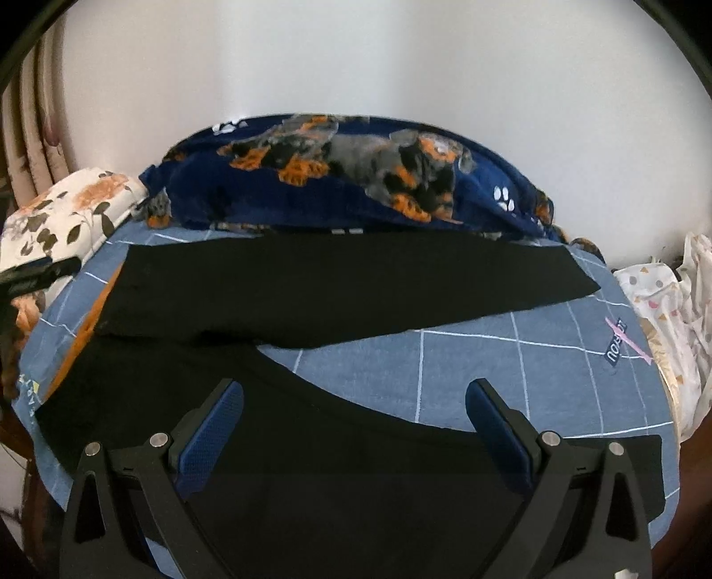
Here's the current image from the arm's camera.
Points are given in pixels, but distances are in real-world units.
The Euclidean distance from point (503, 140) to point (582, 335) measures 0.406 meters.
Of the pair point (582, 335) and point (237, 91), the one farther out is point (237, 91).
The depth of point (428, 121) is 0.445 meters.
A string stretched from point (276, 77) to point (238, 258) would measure 0.387 meters.
